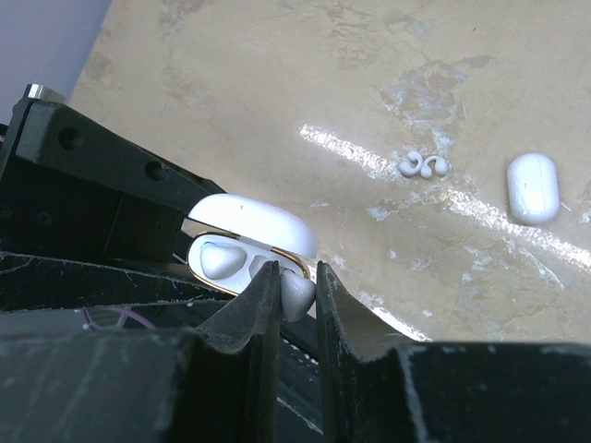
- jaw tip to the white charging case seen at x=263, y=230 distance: 0.027 m
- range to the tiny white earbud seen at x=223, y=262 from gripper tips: 0.031 m
